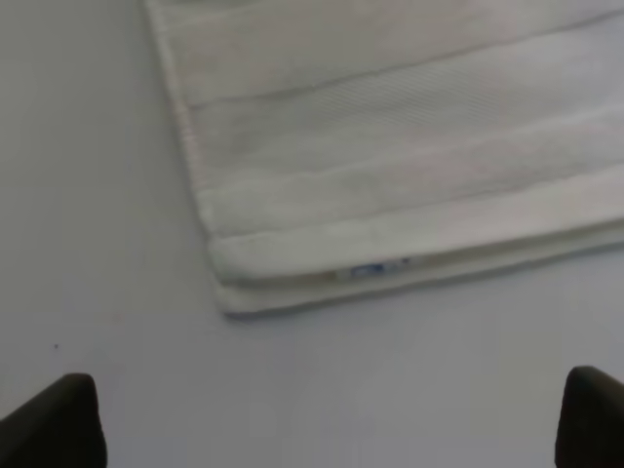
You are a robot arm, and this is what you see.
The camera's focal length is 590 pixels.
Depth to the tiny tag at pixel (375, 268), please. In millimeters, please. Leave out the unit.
221
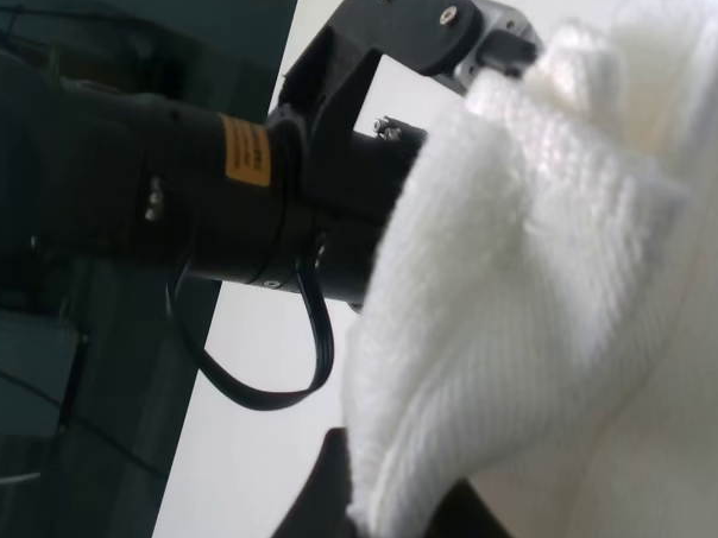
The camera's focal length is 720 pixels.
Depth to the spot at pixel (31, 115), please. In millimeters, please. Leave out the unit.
179
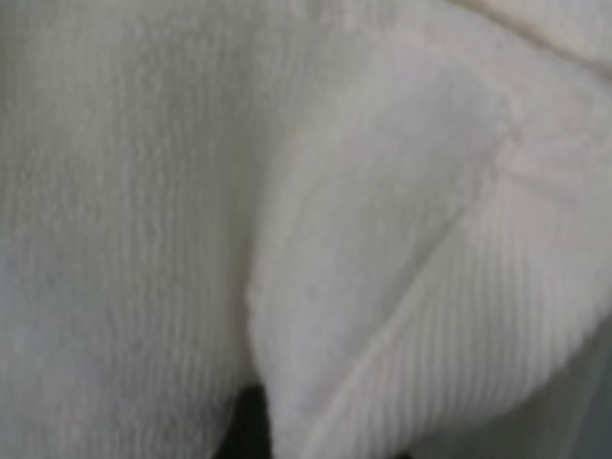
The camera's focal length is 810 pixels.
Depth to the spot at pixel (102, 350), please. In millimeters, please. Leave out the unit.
108
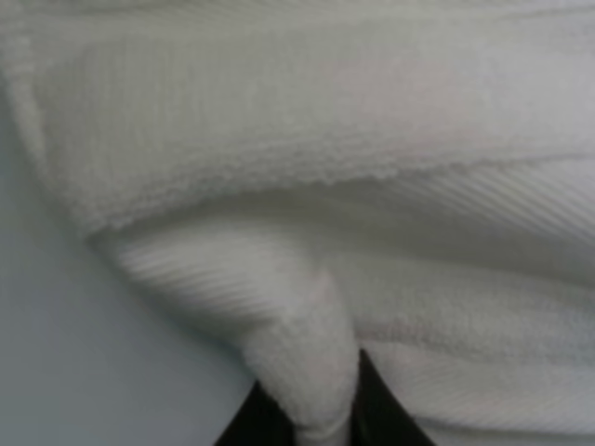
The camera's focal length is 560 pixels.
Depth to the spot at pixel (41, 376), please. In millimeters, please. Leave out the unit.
122
